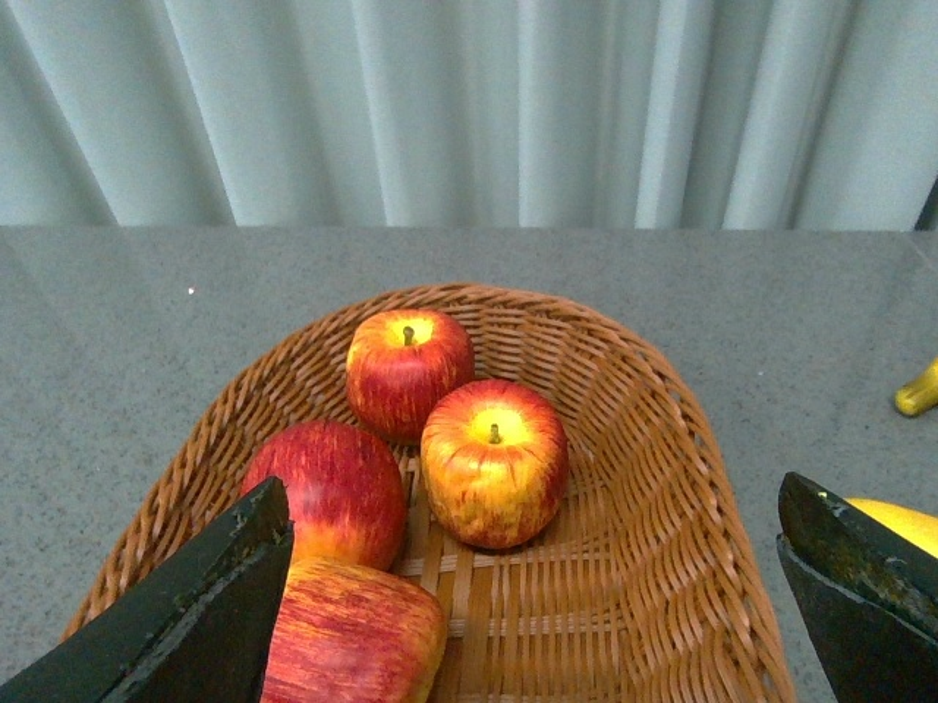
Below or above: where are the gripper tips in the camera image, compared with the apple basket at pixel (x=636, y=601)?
above

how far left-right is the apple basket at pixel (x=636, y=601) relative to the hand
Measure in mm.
62 mm right

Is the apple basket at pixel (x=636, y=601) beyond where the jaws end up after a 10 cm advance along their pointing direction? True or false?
false

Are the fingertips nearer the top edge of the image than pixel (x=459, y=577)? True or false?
true

